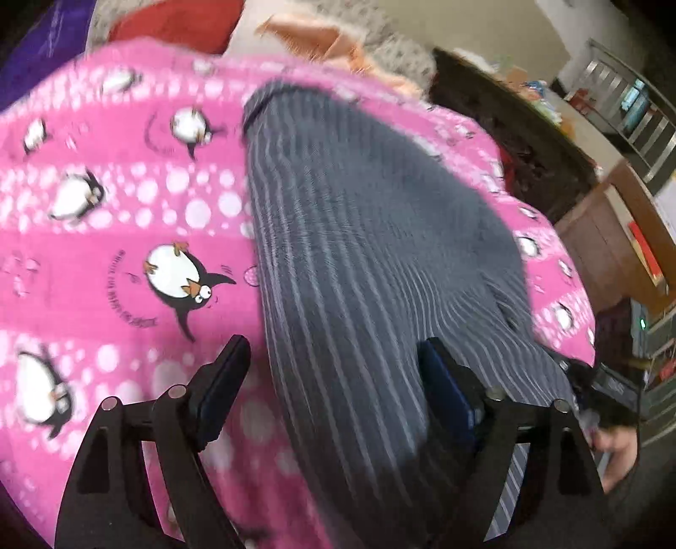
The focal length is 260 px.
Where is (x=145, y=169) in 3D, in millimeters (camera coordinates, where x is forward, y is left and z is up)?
(144, 141, 80)

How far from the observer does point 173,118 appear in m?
0.161

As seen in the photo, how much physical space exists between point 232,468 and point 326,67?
539 millimetres

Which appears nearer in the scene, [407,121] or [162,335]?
[162,335]

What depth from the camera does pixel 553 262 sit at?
1.109 ft

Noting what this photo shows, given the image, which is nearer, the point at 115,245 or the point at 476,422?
the point at 476,422

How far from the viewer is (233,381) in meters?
0.085

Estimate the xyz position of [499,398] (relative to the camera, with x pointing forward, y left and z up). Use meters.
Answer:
(0.066, -0.054, -0.040)

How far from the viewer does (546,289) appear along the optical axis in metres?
0.307

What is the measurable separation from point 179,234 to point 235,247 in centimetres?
3.8

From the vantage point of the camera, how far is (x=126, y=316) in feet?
0.333

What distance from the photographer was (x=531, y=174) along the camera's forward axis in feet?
2.095

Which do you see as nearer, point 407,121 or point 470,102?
point 407,121

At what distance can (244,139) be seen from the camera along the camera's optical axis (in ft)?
0.624

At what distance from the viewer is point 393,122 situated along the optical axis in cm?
29.4

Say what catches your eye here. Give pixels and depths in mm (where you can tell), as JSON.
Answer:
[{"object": "dark cabinet", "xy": [507, 126], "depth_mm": 681}, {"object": "grey striped garment", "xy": [359, 253]}, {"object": "red cushion", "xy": [177, 16]}, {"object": "pink penguin blanket", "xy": [126, 210], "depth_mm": 127}, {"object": "orange cloth", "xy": [312, 33]}]

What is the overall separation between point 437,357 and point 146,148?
0.781ft

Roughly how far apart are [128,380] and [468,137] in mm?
699
